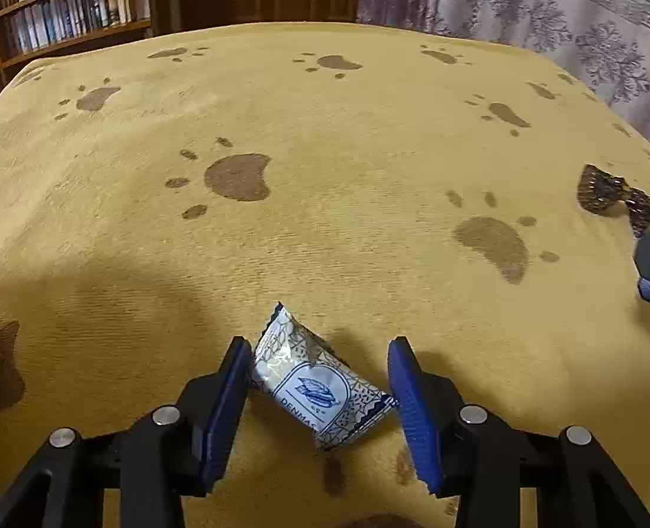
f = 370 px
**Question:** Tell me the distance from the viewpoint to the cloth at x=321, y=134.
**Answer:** Roughly 224mm.

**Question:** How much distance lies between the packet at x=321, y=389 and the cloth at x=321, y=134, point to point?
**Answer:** 170mm or so.

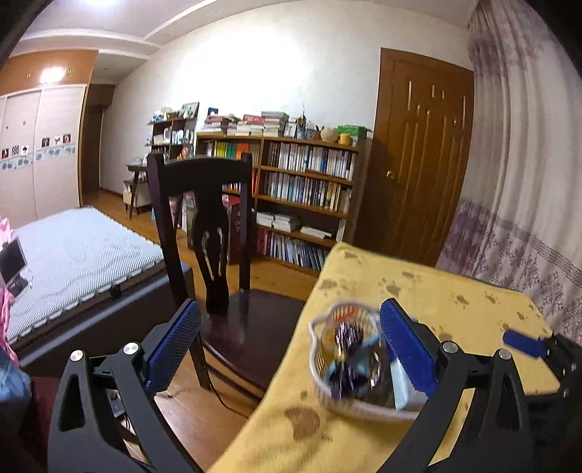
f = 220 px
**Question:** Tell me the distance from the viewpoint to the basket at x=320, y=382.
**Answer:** Roughly 164mm.

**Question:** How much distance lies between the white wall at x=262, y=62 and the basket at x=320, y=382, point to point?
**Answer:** 2505mm or so.

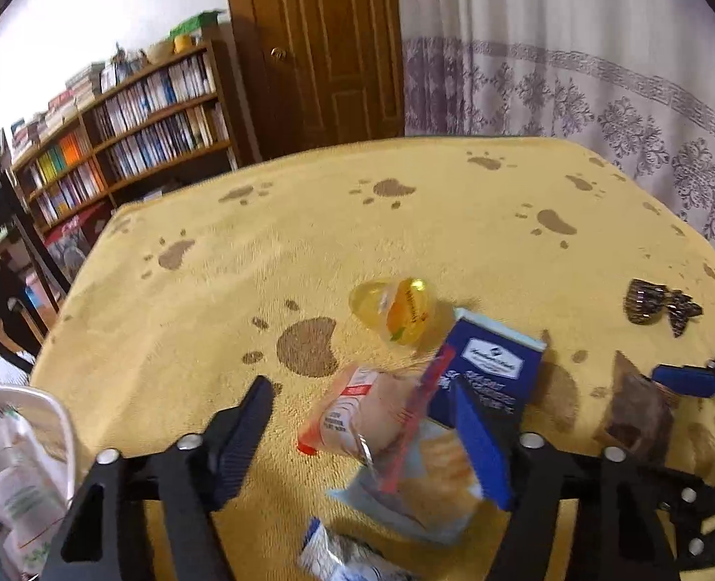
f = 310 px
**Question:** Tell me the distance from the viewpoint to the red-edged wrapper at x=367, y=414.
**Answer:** Roughly 104mm.

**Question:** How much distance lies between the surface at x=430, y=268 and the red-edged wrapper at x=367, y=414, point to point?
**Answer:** 134mm or so.

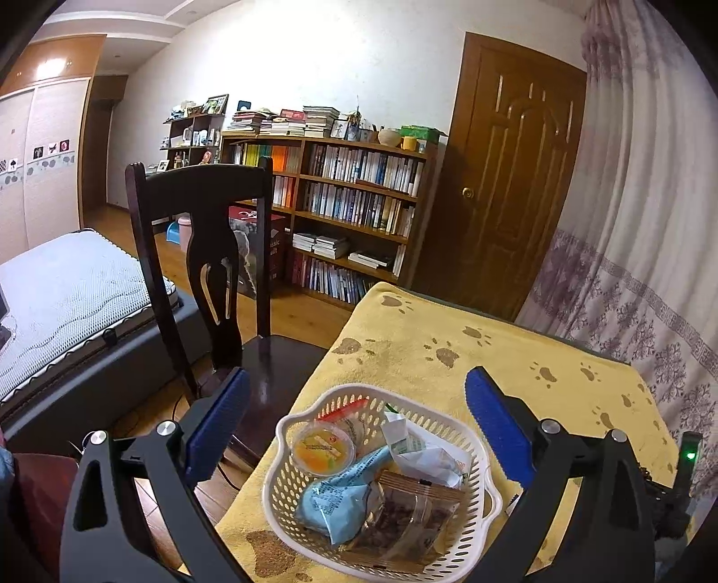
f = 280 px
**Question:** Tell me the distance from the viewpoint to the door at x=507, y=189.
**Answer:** Roughly 1444mm.

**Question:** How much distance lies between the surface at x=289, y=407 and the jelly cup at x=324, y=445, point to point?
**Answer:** 509mm or so.

